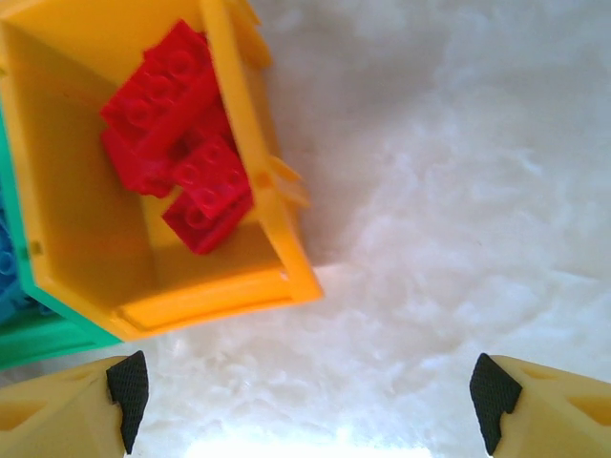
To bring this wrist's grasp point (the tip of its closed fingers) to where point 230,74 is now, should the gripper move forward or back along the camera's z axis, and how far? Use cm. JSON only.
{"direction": "forward", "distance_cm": 6.0}

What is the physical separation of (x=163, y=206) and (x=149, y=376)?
0.114 meters

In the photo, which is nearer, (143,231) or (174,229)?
(174,229)

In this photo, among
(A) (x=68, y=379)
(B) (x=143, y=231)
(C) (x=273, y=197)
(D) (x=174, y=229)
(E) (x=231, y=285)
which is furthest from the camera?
(B) (x=143, y=231)

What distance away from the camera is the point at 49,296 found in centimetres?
17.8

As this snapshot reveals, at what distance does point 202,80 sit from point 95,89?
0.092 metres

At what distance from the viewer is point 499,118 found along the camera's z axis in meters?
0.200

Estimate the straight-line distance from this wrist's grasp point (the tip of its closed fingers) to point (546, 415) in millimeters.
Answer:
50

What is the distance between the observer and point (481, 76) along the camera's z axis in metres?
0.202

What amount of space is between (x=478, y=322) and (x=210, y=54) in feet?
0.638

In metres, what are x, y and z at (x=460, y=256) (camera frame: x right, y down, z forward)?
(0.084, 0.013, 0.204)

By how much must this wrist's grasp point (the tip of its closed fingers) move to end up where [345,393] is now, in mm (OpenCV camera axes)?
(22, 58, 125)

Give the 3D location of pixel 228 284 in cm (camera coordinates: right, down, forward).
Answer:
(-3.9, 2.6, 18.8)

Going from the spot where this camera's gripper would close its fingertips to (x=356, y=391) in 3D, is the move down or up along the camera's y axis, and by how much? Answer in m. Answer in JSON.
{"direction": "down", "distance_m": 0.057}

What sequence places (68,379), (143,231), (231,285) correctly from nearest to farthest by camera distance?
(68,379) < (231,285) < (143,231)

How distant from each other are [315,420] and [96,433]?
0.172 meters

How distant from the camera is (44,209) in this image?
174mm

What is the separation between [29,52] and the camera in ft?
0.616

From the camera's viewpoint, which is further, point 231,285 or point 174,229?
point 174,229

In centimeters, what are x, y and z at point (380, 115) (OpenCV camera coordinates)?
(4.3, -6.7, 21.5)

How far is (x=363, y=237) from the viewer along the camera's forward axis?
0.216 metres

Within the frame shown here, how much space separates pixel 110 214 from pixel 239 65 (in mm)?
119

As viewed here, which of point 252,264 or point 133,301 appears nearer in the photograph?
point 133,301

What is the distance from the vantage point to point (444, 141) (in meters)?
0.206

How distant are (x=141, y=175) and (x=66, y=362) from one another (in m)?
0.158

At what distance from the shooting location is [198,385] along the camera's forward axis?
0.790ft

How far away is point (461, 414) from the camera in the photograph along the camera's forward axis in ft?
0.666
